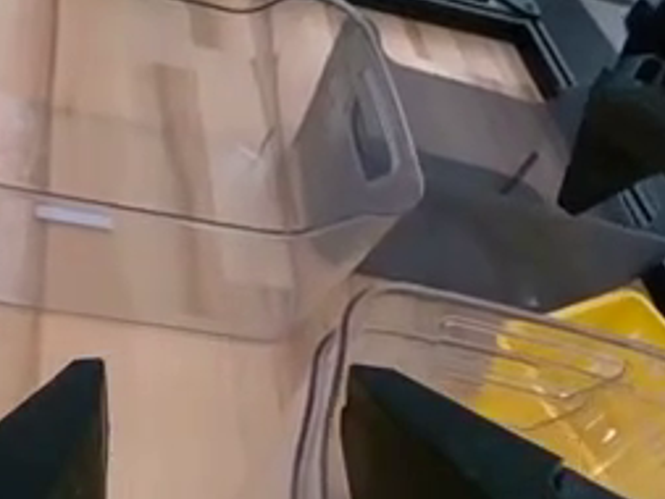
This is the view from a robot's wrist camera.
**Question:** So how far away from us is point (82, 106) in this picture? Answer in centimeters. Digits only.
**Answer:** 48.6

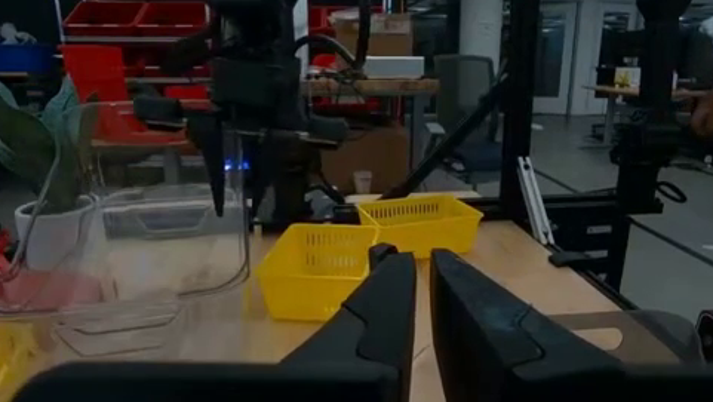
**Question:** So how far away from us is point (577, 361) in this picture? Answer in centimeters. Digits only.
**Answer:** 5.9

